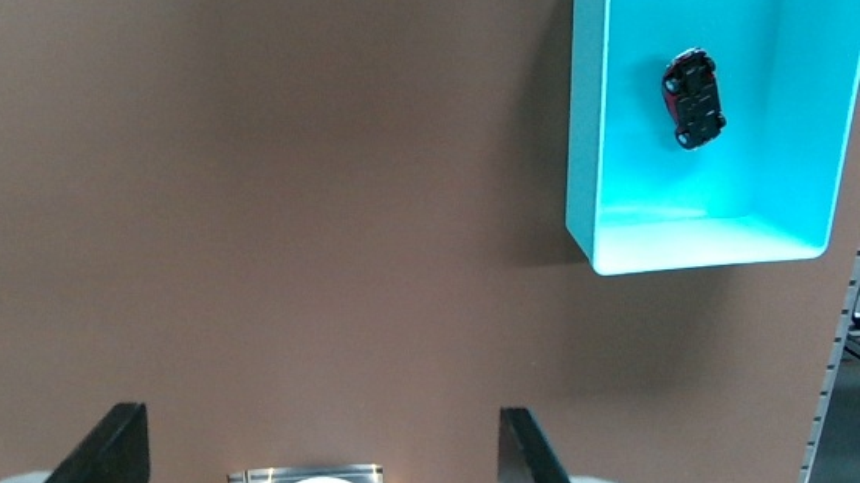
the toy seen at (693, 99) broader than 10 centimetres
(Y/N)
N
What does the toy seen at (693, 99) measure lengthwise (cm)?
10.4 centimetres
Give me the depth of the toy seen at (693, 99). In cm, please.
61.7 centimetres
